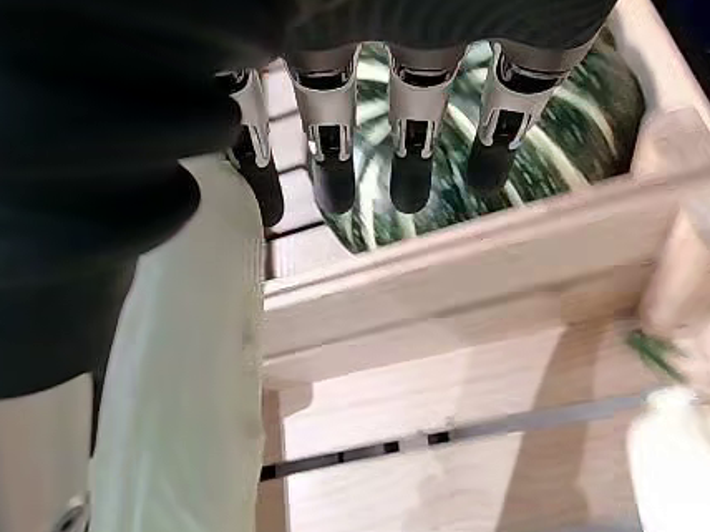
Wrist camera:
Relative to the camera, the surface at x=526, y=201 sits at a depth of 0.34 meters.
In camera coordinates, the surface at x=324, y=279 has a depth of 0.34 meters.
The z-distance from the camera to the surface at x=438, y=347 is 0.43 meters.
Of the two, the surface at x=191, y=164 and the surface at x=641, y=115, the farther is the surface at x=641, y=115.
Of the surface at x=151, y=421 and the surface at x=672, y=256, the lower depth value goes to the surface at x=151, y=421.
